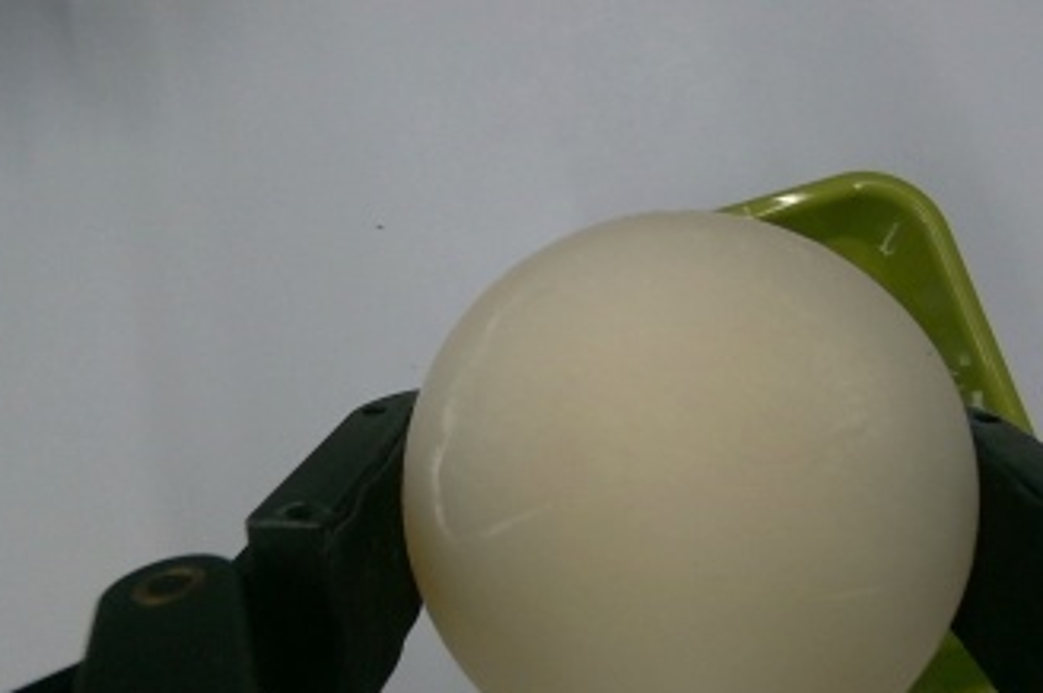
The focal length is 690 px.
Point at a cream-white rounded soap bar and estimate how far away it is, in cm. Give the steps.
Position in the image: (691, 462)
Edges: (405, 487), (974, 487)
Apparent size = 974 - 405 = 569 px
Actual size ≈ 6.4 cm
Distance from the camera = focal length * actual size / apparent size = 690 * 6.4 / 569 = 7.8 cm
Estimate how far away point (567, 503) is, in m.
0.07
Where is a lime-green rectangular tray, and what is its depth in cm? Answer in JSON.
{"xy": [866, 214], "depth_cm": 17.3}
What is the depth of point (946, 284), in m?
0.16
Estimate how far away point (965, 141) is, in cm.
20.7
